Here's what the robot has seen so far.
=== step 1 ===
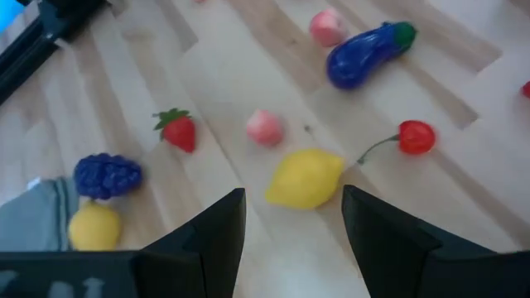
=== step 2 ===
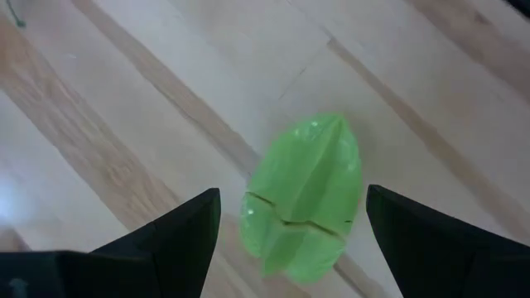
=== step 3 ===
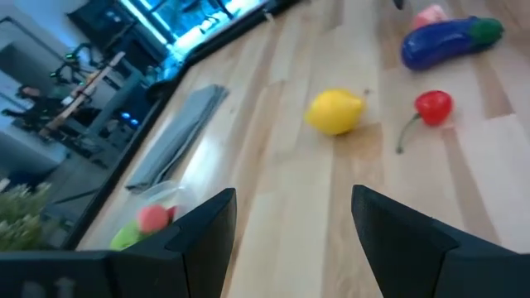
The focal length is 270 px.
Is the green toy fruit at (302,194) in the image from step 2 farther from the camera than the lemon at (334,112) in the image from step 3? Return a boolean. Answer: false
